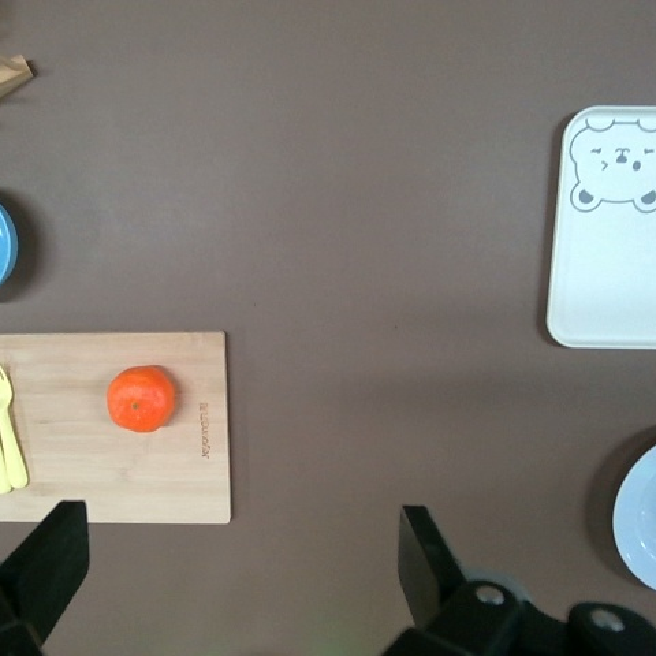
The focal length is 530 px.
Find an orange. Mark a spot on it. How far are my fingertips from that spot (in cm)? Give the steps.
Where the fingertips would meet: pixel (244, 534), depth: about 16.4 cm
Orange: pixel (141, 395), depth: about 57.5 cm
Ahead = object depth - fingertip depth = 57.5 - 16.4 = 41.1 cm
Right of the fingertips: about -13.7 cm
Down from the fingertips: about 0.5 cm
Distance = sqrt(ahead^2 + right^2 + down^2) = sqrt(41.1^2 + (-13.7)^2 + 0.5^2) = 43.3 cm
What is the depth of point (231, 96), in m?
0.59
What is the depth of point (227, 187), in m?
0.60
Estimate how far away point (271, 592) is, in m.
0.68
